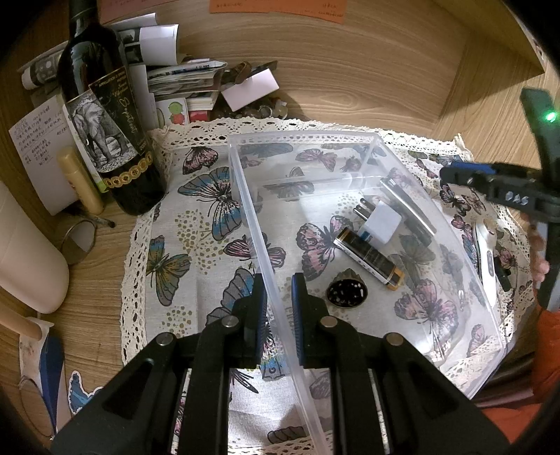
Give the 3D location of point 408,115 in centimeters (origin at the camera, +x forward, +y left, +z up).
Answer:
(38.2, -29.5, 25.4)

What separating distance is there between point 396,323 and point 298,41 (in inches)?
15.62

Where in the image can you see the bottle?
[105,115]

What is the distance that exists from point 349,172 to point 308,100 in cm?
19.0

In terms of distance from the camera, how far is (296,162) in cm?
21.4

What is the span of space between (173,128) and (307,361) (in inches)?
10.41

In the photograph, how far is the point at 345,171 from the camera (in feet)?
0.793

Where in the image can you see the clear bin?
(434, 224)

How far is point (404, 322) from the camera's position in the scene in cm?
16.3

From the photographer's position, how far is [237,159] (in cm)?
15.4

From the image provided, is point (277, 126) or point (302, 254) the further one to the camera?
point (277, 126)

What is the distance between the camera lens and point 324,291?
0.582 feet

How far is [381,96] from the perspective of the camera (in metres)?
0.343

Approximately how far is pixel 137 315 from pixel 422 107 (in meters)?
0.616

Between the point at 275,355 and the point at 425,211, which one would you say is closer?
the point at 275,355

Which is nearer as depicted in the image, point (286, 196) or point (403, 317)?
point (403, 317)

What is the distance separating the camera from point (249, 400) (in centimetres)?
11.8

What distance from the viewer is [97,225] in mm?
203

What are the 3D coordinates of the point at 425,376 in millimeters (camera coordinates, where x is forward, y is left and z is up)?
(44, -46, -48)
